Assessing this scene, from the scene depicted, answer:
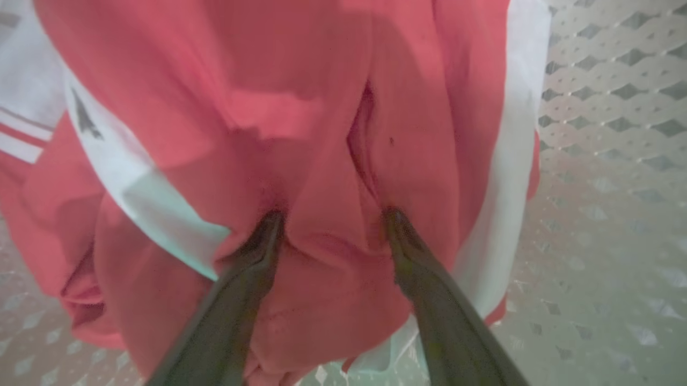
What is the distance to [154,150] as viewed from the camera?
0.309 feet

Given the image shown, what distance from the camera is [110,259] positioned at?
0.311ft

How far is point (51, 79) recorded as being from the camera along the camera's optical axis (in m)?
0.105

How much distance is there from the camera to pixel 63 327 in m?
0.128

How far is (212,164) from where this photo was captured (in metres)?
0.092

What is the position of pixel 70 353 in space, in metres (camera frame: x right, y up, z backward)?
(-0.138, -0.086, -0.124)

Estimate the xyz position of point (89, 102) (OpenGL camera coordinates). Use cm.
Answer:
(-9.1, 2.9, -9.1)

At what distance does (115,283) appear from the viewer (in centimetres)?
9.2

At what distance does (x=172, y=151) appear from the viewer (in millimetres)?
93

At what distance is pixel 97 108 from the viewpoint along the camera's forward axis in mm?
92

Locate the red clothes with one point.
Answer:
(301, 108)
